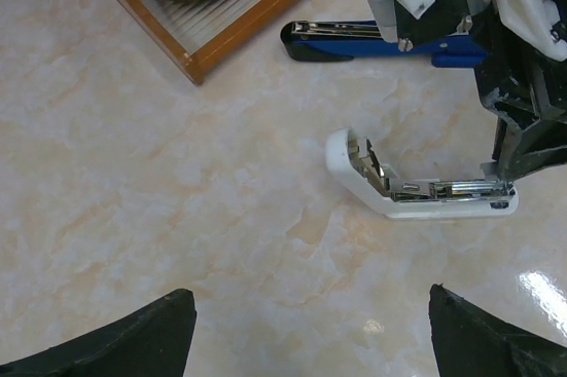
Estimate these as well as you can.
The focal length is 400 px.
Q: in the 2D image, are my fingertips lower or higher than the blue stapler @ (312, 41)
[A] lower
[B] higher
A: A
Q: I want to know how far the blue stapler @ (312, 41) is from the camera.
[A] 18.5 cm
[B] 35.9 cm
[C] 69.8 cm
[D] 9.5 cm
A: B
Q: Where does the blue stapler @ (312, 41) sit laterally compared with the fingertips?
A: 0.1 cm right.
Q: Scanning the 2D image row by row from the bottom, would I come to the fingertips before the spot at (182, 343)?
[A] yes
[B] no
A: B
